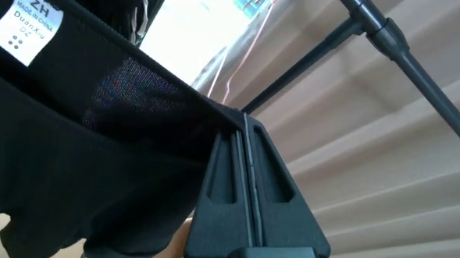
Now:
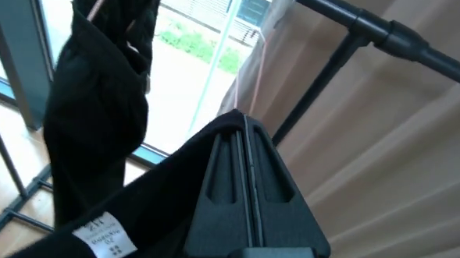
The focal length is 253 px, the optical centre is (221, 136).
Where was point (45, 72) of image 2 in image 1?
out of view
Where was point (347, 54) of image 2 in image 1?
[341, 37]
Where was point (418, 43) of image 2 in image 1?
[402, 44]
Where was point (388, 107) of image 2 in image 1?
[353, 111]
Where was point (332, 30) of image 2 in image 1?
[328, 23]
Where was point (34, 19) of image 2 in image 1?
out of view
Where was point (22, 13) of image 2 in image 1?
out of view
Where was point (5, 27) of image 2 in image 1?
out of view
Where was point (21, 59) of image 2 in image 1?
out of view
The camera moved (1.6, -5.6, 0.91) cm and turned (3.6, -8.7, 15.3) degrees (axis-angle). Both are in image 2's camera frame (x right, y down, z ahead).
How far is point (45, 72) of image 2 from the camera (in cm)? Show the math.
Same point in image 1: out of view, so can't triangulate
Estimated depth ≈ 118.9 cm
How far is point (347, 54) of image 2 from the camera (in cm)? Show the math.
Same point in image 1: (341, 37)
Lens distortion: small
With the camera's turn undone = (341, 37) rotated by (-3.6, 8.7, -15.3) degrees = (356, 13)
Parallax in y = 13 - 54 = -41 px
Pixels from centre = 13 - 136 = -123 px
Depth = (focal length * move down - pixels from centre * move ahead) / parallax = (253 * (-5.6) - (-123) * 0.91) / (-41) = (-1416.8 - (-111.93)) / (-41) = -1304.87 / (-41) = 31.8 cm
